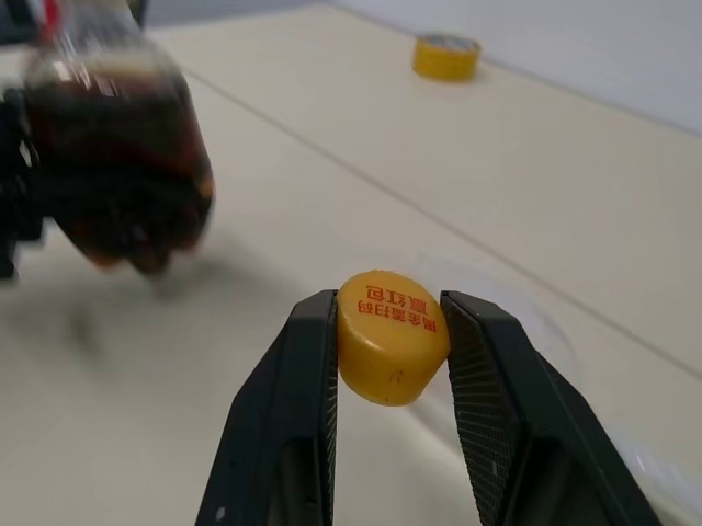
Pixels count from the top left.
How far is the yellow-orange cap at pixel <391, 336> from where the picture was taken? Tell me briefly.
8.6 cm.

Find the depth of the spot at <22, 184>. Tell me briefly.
I'd estimate 18.2 cm.

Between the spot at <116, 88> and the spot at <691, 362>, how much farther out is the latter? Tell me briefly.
8.3 cm farther.

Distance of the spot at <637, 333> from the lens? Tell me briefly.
The camera is 27.1 cm from the spot at <637, 333>.

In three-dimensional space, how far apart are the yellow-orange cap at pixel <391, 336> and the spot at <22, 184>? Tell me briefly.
My estimate is 18.2 cm.

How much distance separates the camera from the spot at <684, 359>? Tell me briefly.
The depth is 25.8 cm.

